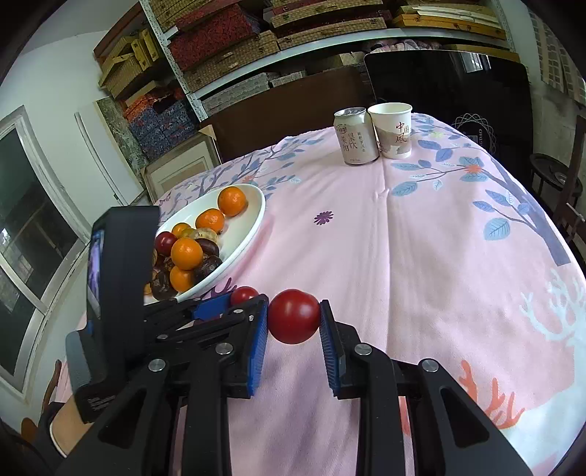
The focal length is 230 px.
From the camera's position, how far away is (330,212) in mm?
284

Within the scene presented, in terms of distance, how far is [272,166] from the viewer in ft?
1.505

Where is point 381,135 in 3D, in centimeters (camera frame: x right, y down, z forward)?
(13.6, -18.0, 30.4)

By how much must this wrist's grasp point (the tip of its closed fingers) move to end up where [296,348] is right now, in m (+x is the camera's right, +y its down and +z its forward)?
(0.000, 0.045, 0.047)

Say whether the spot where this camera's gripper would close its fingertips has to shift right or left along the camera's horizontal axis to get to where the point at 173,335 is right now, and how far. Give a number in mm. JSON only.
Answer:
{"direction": "left", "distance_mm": 76}

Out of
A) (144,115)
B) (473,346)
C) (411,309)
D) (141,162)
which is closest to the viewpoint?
(473,346)

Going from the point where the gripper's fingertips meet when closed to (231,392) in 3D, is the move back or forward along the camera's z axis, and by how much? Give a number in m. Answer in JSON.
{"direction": "back", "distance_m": 0.067}

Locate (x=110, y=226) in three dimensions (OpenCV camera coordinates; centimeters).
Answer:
(-8.0, -1.0, 7.4)

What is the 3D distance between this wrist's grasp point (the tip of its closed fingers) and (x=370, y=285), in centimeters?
9.1

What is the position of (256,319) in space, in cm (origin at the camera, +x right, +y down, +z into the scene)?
(-1.8, 3.3, 10.2)

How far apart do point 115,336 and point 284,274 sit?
0.594ft

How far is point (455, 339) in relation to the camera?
123 mm

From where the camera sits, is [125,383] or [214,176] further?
[214,176]

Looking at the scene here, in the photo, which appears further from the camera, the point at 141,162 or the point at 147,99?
the point at 141,162

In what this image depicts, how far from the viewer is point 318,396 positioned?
0.141 meters

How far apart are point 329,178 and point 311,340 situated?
0.259 metres

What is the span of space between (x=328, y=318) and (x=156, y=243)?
11.90 inches

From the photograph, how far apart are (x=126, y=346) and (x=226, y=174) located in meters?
0.520

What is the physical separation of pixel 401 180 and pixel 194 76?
48.08 inches

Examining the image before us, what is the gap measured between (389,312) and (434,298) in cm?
3.9

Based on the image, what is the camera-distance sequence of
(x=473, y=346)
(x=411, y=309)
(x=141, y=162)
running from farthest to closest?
(x=141, y=162) > (x=411, y=309) > (x=473, y=346)

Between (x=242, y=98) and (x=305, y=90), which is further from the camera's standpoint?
(x=242, y=98)

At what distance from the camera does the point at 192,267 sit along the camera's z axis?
234 millimetres

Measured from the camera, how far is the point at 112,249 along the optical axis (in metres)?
0.075

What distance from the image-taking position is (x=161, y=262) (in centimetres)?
30.2

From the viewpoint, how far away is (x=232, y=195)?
13.09 inches

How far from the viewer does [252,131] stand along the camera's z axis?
1.056m
